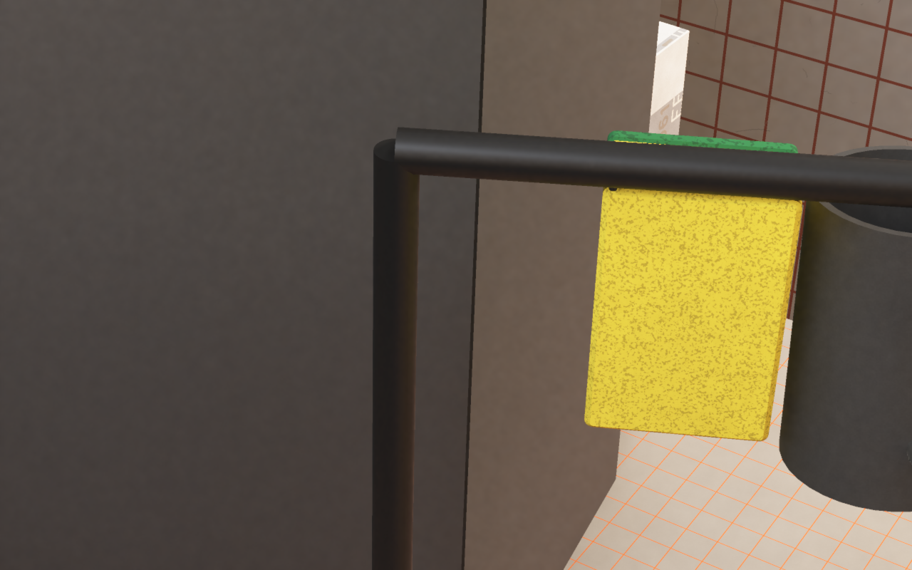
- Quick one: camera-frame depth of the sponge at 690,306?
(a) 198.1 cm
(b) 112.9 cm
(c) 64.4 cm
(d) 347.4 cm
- c
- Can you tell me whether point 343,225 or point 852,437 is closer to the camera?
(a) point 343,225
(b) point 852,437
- b
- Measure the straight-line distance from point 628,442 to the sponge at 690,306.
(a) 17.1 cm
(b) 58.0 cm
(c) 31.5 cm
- b
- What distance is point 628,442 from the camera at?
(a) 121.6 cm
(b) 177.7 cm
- a
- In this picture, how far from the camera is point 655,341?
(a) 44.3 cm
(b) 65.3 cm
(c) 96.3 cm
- b
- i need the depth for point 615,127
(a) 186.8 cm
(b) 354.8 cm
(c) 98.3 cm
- c
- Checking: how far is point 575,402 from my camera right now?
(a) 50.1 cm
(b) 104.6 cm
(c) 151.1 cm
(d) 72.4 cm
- b
